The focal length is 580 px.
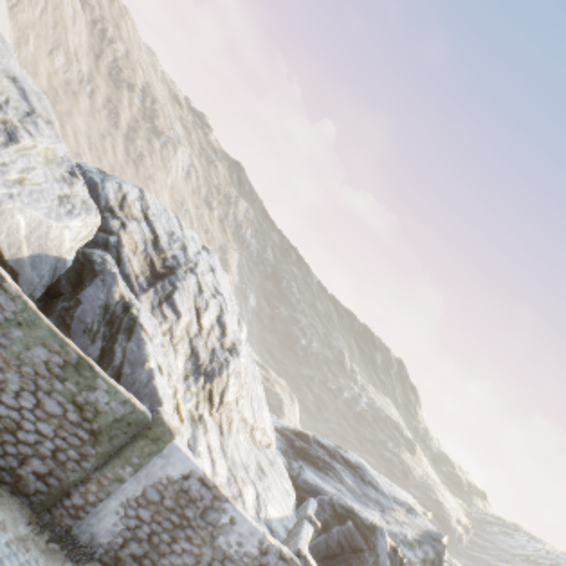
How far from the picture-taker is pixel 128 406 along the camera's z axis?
13.3 metres

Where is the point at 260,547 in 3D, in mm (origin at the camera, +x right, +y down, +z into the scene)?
(-491, 6711, 15348)

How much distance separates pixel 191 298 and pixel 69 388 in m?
10.3

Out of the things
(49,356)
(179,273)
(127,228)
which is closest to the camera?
(49,356)

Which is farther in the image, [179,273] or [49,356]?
[179,273]

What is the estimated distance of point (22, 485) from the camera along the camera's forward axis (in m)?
13.1

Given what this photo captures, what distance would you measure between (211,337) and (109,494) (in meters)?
10.3

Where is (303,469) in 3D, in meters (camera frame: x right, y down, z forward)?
(1.27, 9.85, 31.51)

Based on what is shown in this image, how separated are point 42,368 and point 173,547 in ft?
18.1

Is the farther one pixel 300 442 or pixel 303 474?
pixel 300 442

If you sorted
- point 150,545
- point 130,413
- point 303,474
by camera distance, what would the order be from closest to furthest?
point 130,413 → point 150,545 → point 303,474

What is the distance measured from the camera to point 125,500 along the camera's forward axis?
45.6 ft

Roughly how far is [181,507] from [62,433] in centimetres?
340

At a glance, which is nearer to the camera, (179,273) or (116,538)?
(116,538)

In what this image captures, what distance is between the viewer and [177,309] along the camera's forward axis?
21174 millimetres

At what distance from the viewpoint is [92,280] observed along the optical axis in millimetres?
16279

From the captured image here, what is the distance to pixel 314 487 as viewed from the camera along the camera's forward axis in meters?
29.2

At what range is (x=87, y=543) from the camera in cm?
1387

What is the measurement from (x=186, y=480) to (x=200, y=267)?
43.3ft

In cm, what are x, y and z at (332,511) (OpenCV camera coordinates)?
(246, 1056, 2759)

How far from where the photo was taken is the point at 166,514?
46.9 feet

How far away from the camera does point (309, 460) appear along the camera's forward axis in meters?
34.9

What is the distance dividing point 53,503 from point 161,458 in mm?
2379
